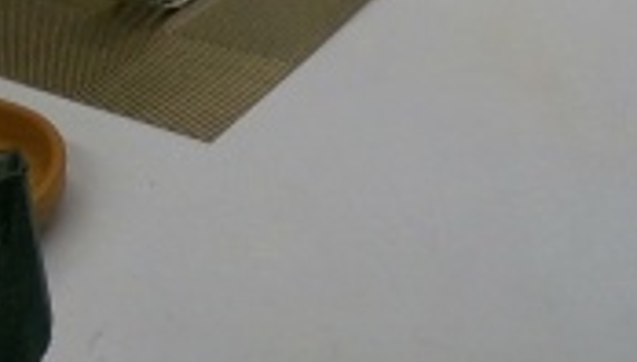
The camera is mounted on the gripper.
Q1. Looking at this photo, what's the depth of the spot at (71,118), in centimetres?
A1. 24.4 centimetres from the camera.

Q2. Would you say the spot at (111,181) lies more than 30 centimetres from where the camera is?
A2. Nope.

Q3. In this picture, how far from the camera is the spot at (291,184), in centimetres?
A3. 21.6 centimetres, roughly.

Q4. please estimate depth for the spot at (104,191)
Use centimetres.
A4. Around 21.6 centimetres.

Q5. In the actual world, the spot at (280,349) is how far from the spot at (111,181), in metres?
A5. Approximately 0.078 metres.

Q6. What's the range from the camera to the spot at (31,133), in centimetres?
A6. Roughly 21.6 centimetres.

